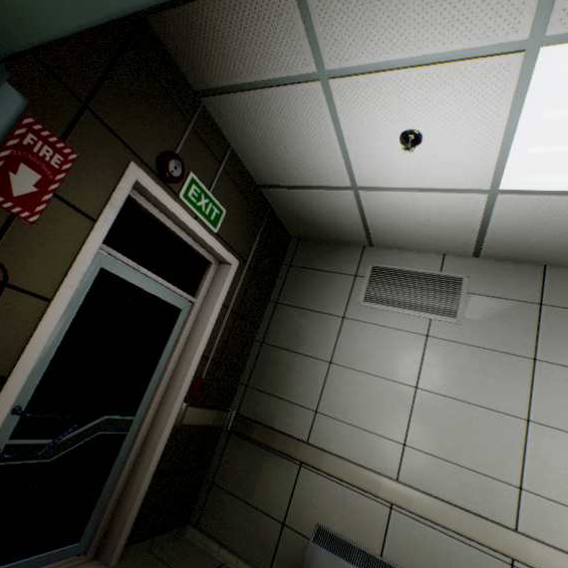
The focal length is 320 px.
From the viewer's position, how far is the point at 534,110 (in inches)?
66.0

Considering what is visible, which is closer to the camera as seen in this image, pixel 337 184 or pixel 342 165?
pixel 342 165

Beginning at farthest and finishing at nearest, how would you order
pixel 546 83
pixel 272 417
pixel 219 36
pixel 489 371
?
pixel 272 417 → pixel 489 371 → pixel 219 36 → pixel 546 83

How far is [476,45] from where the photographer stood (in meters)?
1.50

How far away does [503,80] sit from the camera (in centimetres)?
160

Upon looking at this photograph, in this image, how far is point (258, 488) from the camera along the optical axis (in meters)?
2.98

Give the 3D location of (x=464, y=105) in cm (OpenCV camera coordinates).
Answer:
(99, -97, 177)

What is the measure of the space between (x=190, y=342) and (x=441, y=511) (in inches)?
93.6

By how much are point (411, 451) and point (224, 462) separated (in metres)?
1.80

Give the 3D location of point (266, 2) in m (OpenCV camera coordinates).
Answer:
(-0.09, -1.40, 1.63)

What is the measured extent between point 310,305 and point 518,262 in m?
2.00

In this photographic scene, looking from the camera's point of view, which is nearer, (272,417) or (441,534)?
(441,534)

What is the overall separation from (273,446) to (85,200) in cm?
257

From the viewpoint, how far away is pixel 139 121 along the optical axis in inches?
79.4

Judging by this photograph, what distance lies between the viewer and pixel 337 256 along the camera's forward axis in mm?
3673

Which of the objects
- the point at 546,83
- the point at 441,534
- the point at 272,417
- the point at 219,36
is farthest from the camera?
the point at 272,417

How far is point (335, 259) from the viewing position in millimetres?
3666

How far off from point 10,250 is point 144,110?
3.69ft

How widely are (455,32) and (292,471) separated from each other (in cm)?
329

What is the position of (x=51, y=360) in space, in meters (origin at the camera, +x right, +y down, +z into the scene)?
(-1.39, 0.46, 1.92)

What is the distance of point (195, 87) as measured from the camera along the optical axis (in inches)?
90.1

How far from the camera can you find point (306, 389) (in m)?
3.18
